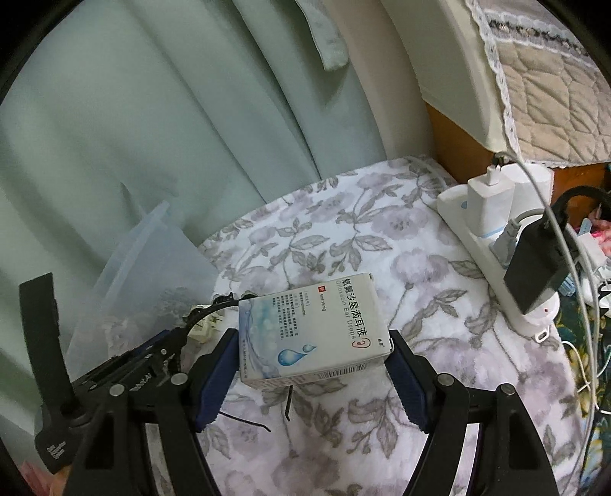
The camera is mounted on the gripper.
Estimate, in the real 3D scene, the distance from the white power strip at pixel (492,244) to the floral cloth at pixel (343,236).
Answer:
18.5 centimeters
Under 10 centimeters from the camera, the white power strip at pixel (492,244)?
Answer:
No
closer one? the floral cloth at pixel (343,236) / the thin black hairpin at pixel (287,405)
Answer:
The thin black hairpin
